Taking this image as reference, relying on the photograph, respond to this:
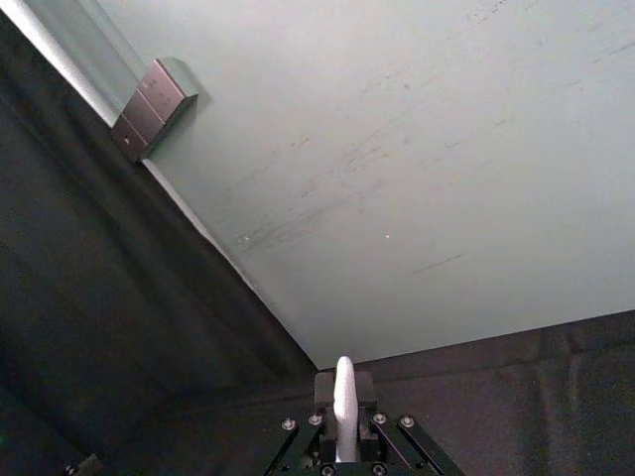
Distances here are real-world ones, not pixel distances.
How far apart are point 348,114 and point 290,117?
0.116 meters

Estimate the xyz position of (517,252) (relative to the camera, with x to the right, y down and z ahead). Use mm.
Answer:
(340, 24, 660)

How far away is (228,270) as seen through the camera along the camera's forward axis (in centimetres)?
96.7

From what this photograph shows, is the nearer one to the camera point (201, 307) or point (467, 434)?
point (467, 434)

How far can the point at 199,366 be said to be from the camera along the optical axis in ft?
3.166

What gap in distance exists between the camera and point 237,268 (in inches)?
39.55

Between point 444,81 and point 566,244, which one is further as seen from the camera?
point 566,244

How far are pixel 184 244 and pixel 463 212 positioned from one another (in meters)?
0.643

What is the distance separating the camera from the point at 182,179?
3.059 feet

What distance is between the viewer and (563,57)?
0.502 m

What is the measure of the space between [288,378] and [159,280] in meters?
0.504

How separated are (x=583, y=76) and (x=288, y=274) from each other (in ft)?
2.194

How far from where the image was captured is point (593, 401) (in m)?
0.278

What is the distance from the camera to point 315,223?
820 mm

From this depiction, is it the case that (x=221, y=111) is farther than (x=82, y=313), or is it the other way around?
(x=82, y=313)

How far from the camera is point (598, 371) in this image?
29.3 cm

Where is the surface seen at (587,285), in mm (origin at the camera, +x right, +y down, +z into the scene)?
(445, 77, 637)
